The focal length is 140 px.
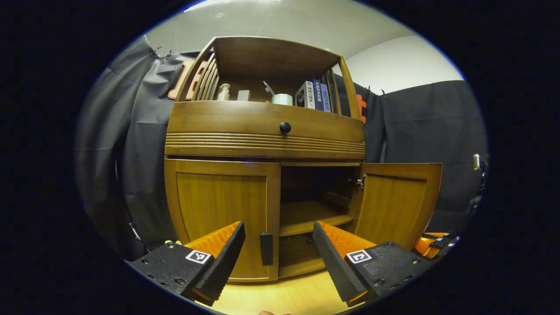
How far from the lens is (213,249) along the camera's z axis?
0.261ft

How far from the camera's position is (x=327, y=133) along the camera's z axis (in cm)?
33.3

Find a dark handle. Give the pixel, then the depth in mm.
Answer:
(266, 248), 273 mm

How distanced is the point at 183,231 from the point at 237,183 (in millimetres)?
208

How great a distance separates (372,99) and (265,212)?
1.203 meters

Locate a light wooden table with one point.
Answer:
[284,297]

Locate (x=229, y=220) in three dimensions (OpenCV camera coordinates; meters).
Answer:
(-0.113, 0.156, 0.273)

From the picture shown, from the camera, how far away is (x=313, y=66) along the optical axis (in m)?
0.557

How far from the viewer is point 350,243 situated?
8.6cm

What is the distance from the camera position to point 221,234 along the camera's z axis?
0.353 ft

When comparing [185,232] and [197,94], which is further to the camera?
[197,94]

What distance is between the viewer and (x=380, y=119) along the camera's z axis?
2.768 ft

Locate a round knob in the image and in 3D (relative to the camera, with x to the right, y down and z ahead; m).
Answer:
[285,127], at (0.014, -0.078, 0.293)

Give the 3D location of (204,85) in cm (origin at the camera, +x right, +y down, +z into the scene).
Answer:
(-31.1, -35.0, 44.6)

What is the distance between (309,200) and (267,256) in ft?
1.277

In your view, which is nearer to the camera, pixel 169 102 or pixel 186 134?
pixel 186 134

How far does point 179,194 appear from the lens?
0.240 meters

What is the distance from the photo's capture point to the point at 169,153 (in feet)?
0.764

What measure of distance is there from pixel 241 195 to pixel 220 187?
48 mm

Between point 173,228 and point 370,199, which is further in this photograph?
point 173,228

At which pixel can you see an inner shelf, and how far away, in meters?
(313,216), 0.430 meters

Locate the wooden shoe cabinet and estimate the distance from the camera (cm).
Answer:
(262,144), 29.1 cm
